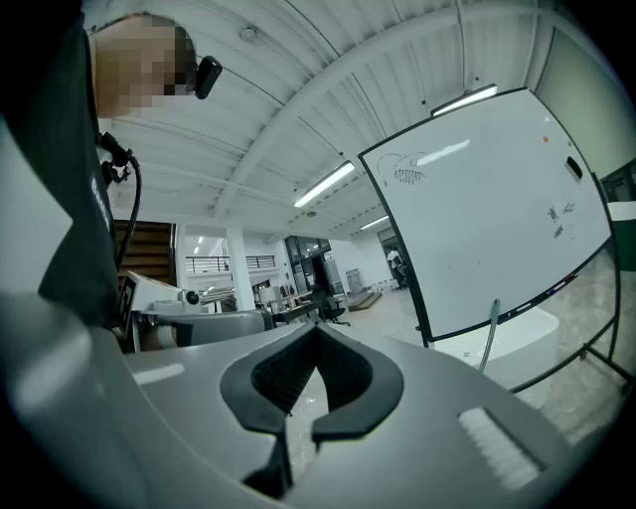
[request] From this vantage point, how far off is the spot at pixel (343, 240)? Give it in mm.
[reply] 4711
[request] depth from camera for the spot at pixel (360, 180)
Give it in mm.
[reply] 2735
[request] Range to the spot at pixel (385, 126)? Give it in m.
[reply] 1.680
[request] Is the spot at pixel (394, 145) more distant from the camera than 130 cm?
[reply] No.
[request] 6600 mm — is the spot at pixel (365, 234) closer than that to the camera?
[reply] Yes.
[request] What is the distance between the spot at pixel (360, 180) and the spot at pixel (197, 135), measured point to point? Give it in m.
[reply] 2.651
